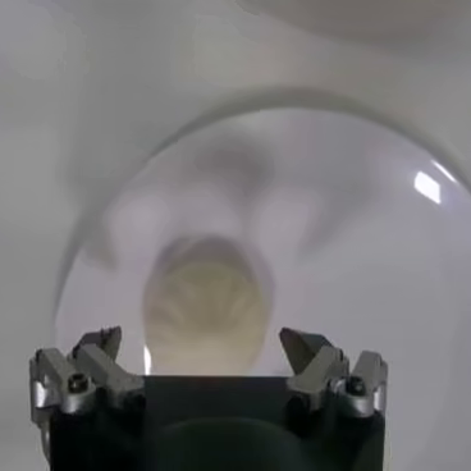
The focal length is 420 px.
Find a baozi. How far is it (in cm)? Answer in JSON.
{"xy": [206, 307], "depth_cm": 28.6}
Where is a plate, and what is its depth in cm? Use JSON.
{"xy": [383, 229], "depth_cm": 29.9}
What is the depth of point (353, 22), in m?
0.300
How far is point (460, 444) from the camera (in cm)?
30.8
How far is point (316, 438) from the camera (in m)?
0.134
